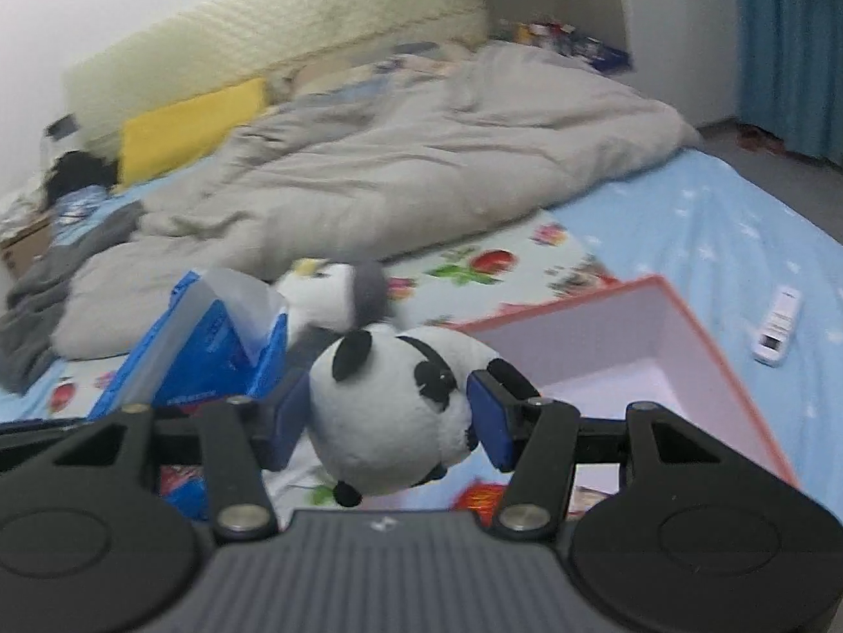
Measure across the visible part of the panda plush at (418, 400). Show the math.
Actual span ≈ 4.5 cm
Endpoints: (395, 330), (443, 475)
Span in pixels = √((443 − 395)² + (475 − 330)²) = 153 px
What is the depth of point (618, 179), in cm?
79.2
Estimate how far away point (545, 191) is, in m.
0.762
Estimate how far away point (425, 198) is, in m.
0.743
